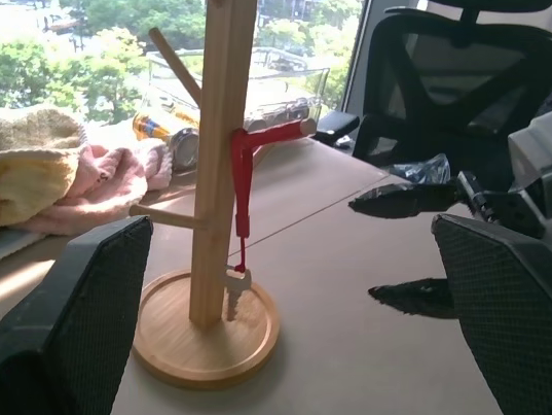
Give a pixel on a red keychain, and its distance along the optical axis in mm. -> <242, 180>, 264 millimetres
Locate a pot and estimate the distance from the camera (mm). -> not visible
